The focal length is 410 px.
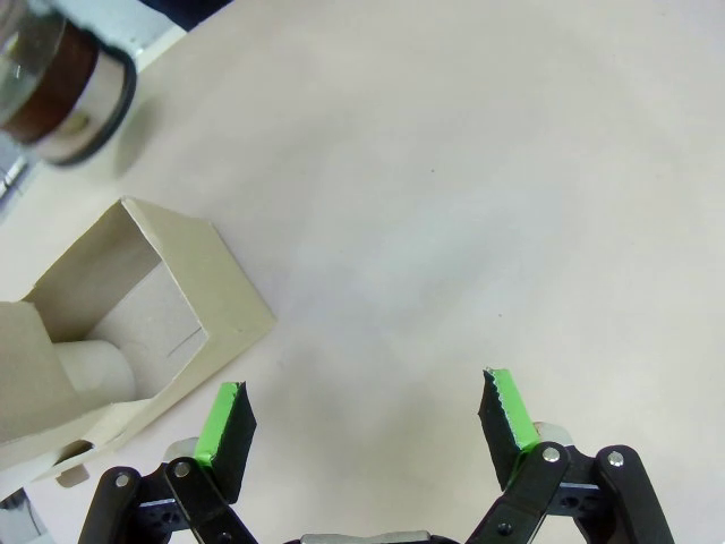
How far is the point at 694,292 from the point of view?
0.693ft

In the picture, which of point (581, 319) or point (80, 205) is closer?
point (581, 319)

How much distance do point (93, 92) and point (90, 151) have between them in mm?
40

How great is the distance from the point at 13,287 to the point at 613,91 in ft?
1.743

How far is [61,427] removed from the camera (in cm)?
14.9

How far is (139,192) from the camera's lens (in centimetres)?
27.3

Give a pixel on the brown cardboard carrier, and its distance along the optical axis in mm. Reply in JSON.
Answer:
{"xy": [137, 307], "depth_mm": 265}

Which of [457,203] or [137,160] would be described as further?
[137,160]

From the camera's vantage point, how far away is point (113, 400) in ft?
0.764

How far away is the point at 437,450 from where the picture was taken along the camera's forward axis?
0.754 ft

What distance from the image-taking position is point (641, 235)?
220mm

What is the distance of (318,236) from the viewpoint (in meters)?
0.250

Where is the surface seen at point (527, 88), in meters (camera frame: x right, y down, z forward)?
(0.109, -0.125, 0.238)

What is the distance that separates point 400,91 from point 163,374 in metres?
0.250

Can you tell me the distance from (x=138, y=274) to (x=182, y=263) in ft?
0.335

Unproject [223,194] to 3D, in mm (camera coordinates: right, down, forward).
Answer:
(-93, -56, 262)

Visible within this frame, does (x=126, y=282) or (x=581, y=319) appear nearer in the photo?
(x=581, y=319)

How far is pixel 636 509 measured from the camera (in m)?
0.065
